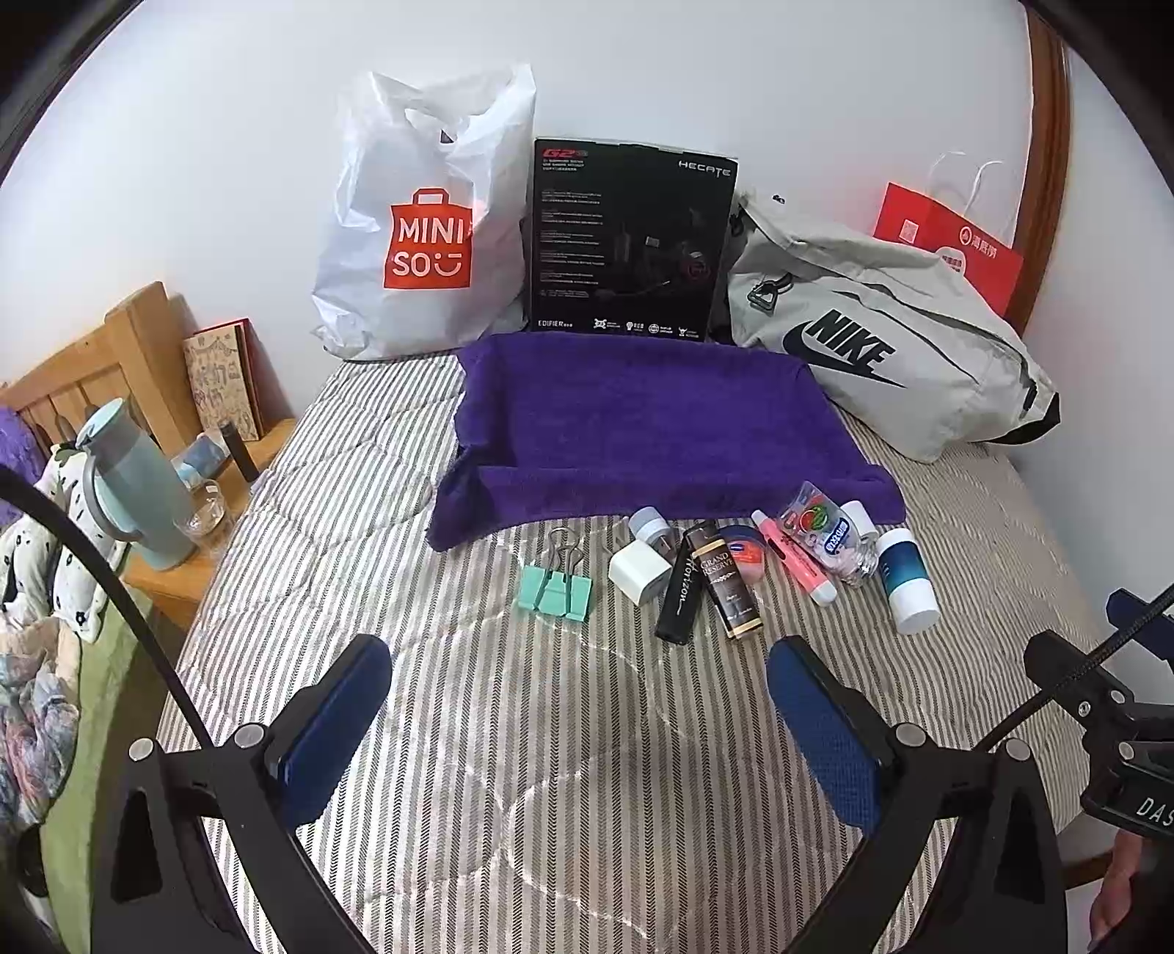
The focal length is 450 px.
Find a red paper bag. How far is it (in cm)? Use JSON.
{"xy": [915, 220], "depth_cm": 34.9}
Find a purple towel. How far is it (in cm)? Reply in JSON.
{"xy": [569, 425], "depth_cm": 38.1}
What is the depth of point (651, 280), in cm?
45.1
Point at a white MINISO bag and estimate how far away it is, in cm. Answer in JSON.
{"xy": [422, 256], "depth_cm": 36.0}
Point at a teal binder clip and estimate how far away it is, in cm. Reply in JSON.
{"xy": [552, 591], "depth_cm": 26.4}
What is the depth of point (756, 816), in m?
0.18
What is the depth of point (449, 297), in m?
0.40
